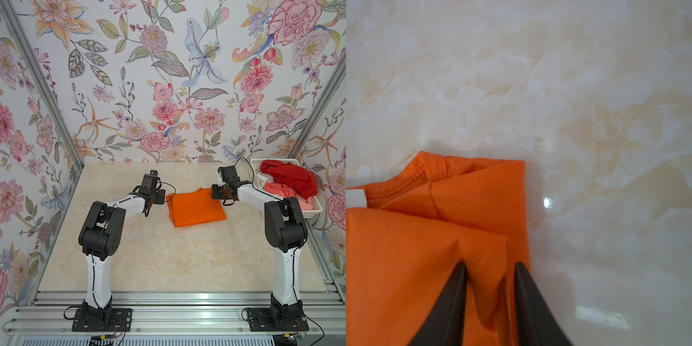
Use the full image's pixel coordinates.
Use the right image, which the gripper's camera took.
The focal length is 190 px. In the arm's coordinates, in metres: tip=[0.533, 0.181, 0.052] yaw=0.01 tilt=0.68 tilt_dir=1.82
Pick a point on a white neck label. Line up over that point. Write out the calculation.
White neck label: pixel (352, 199)
Going straight down, the gripper lands at: (493, 278)
Gap right in the image ≈ -0.108 m
Gap up in the image ≈ 0.037 m
Image right, in the arm's axes = (cos(yaw), sin(yaw)) = (cos(0.01), sin(0.01)) = (1.000, 0.010)
Image up, in the arm's axes = (-sin(yaw), cos(yaw)) = (-0.010, 1.000)
Move = gap right × image right + gap up × image up = -0.108 × (1.000, 0.010) + 0.037 × (-0.010, 1.000) = (-0.108, 0.036) m
Goal = tip + move = (0.533, 0.181) + (-0.108, 0.036) = (0.425, 0.217) m
Distance to move = √((-0.108)² + 0.036²) = 0.114 m
Lined up already (within 0.02 m)? 0.114 ≥ 0.02, so no
